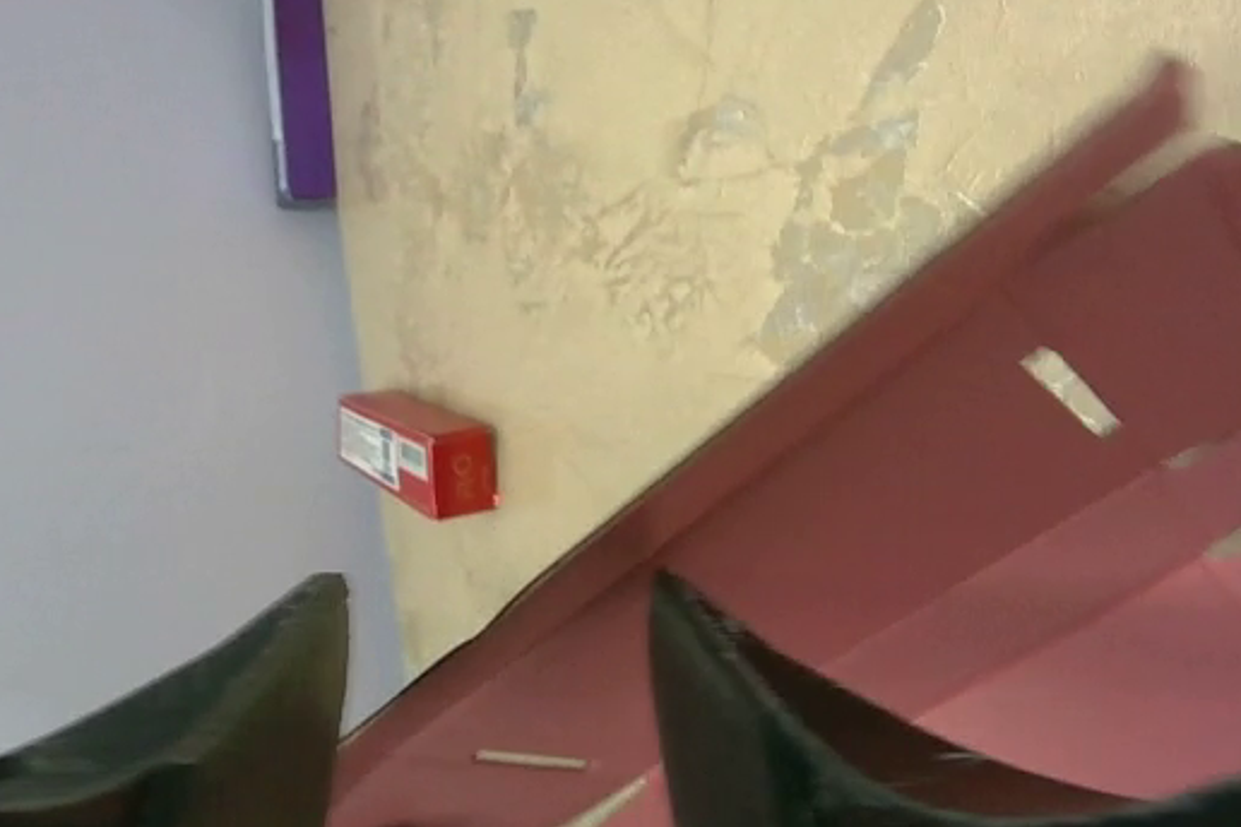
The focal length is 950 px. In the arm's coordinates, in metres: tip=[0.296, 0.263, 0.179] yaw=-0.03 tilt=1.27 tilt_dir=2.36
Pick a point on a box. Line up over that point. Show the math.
Box: at (424, 453)
Spot straight below the gripper: (573, 585)
Error right in the picture ≈ -0.367 m
Error up in the picture ≈ -0.029 m, after correcting for the viewing angle (in raw pixels, the point is above the landing spot)
Picture right, in the arm's axes = (cos(yaw), sin(yaw)) = (cos(-0.03), sin(-0.03)) = (1.000, -0.030)
Picture up, in the arm's axes = (-sin(yaw), cos(yaw)) = (0.030, 1.000)
Move = error right * picture right + error up * picture up = -0.367 * (1.000, -0.030) + (-0.029) * (0.030, 1.000) = (-0.368, -0.018) m
Goal = tip + move = (0.296, 0.263) + (-0.368, -0.018) = (-0.072, 0.245) m
Distance to move = sqrt((-0.368)^2 + (-0.018)^2) = 0.368 m
Lined up before moving (within 0.02 m)? 0.368 >= 0.02, so no
